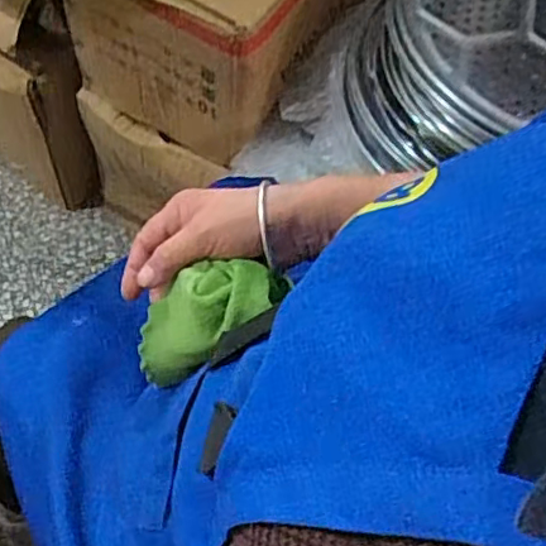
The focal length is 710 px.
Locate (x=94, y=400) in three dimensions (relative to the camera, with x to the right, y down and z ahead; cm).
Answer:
(-14.9, 10.6, 57.0)

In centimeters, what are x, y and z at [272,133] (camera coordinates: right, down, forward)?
(-0.5, -16.4, 89.4)

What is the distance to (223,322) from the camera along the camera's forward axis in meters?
0.441

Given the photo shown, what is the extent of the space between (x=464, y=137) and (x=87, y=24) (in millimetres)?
483

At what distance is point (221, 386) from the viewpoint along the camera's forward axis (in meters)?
0.386

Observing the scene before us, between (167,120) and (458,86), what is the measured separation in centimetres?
41.3

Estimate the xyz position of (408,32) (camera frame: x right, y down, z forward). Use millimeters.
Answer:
(124, -224, 738)

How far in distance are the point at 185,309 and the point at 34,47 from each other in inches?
26.94

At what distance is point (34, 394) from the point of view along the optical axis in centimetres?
61.2

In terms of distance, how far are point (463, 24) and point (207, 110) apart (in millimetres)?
310

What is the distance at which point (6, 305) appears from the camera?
117.2 centimetres

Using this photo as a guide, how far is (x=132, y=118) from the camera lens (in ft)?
3.341

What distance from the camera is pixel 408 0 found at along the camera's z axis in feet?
2.487

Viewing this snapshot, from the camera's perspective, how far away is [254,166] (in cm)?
93.5

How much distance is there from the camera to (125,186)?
1160mm

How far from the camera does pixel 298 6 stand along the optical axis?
0.846 meters

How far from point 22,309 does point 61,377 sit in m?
0.615

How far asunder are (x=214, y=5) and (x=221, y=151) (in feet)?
0.669
